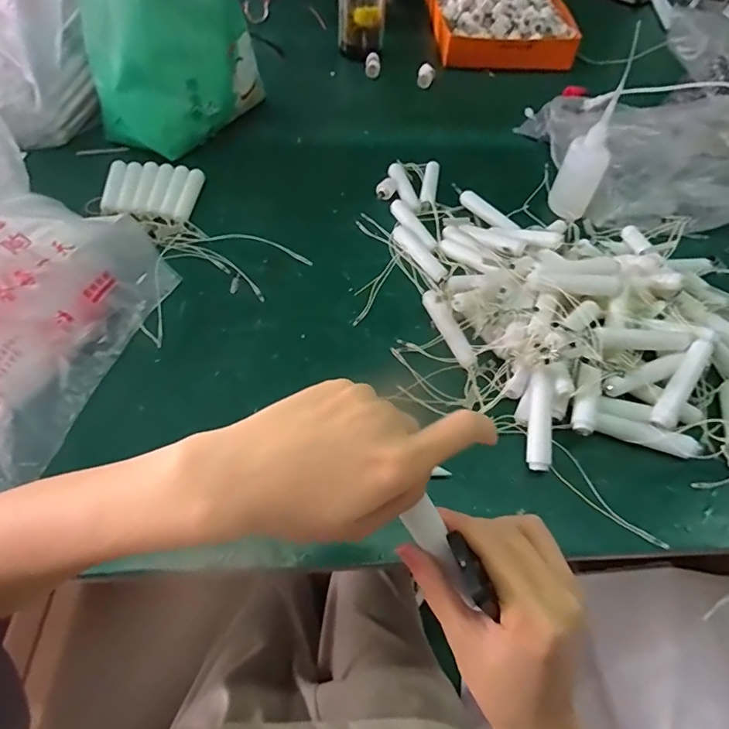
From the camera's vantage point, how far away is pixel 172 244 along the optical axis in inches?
21.45

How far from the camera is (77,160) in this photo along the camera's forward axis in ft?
2.118

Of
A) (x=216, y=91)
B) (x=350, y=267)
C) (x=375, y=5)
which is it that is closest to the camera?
(x=350, y=267)

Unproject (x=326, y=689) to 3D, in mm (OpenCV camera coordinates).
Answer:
(-44, 381, 555)

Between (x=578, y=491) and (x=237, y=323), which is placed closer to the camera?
(x=578, y=491)

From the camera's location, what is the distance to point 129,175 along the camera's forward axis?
606 mm

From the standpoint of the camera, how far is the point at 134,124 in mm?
615

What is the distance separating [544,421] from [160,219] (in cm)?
47.5

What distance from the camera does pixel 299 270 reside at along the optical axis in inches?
21.16

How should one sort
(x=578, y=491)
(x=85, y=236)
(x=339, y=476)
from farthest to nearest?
(x=85, y=236) → (x=578, y=491) → (x=339, y=476)

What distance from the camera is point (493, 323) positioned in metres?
0.443

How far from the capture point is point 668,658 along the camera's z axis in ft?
1.686

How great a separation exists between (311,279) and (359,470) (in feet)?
1.184

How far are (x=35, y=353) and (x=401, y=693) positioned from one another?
1.631ft

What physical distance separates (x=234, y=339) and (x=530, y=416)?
29.4 centimetres

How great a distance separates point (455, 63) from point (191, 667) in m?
0.999

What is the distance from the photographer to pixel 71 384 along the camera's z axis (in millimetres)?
421

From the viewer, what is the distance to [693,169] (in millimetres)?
588

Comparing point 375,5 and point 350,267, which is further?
point 375,5

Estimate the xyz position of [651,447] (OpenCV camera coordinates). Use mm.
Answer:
(247, 72, 407)

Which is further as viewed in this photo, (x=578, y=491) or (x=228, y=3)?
(x=228, y=3)

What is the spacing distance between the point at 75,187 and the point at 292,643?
65.4cm

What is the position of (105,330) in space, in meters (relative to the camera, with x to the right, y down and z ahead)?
(-0.247, -0.033, 0.452)
